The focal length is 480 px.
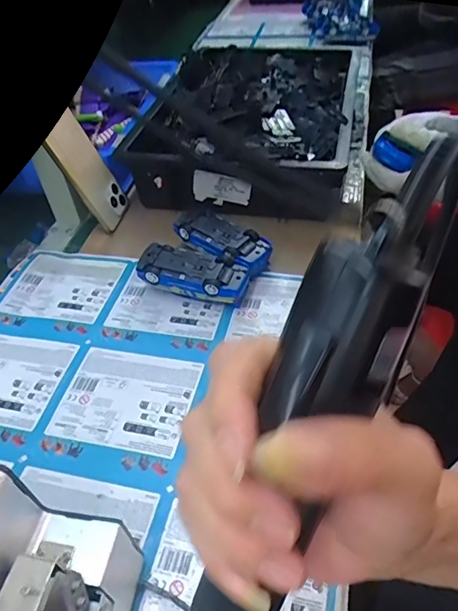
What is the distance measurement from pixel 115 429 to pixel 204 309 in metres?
0.175

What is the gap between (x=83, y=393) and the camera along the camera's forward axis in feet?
1.617

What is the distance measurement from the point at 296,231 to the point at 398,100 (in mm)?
1334

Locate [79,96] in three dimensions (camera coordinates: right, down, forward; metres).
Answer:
(-0.270, -0.376, 0.861)

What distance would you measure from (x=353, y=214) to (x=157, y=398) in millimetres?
413

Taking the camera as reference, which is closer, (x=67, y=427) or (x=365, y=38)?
(x=67, y=427)

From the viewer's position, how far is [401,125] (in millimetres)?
584

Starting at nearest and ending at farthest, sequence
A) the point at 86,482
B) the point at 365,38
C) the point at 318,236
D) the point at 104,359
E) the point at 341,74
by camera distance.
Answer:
the point at 86,482 → the point at 104,359 → the point at 318,236 → the point at 341,74 → the point at 365,38

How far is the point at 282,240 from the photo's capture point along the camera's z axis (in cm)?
72.2

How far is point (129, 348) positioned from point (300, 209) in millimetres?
308

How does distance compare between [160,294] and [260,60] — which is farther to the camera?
[260,60]

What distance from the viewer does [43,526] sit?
12.70 inches

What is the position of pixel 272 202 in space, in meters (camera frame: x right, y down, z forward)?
(0.061, -0.143, 0.667)

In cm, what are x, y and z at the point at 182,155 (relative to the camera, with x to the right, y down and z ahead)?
(-6.2, -20.1, 63.8)

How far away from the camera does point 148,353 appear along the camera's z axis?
52.5 cm

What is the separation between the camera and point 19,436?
1.529 feet

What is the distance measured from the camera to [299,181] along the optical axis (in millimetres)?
619

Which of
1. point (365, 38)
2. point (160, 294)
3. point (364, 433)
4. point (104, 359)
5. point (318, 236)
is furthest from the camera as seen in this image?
point (365, 38)

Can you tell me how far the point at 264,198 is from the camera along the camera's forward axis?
0.665 metres

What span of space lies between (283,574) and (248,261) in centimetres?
42.6

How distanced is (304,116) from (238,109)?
0.109m

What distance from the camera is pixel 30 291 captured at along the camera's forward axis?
2.031 feet

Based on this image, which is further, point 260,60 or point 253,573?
point 260,60
